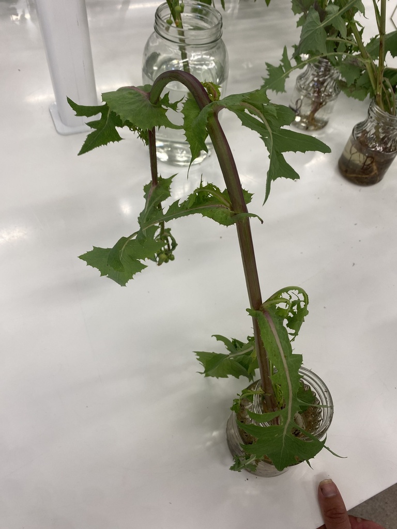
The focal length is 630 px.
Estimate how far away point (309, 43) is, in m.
0.587
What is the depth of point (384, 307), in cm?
62.4
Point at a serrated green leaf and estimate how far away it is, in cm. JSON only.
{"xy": [199, 205], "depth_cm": 40.2}
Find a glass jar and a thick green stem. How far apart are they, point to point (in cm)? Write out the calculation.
Glass jar: at (257, 407), depth ≈ 47.4 cm
Thick green stem: at (237, 207), depth ≈ 39.6 cm
Difference in the image plane ≈ 14.4 cm
Depth difference = 47.4 - 39.6 = 7.8 cm
Total distance = √(difference in the image plane² + depth difference²) = √(14.4² + 7.8²) = 16.4 cm
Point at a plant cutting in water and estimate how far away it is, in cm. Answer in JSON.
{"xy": [224, 213], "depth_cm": 39.4}
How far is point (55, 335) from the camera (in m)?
0.574
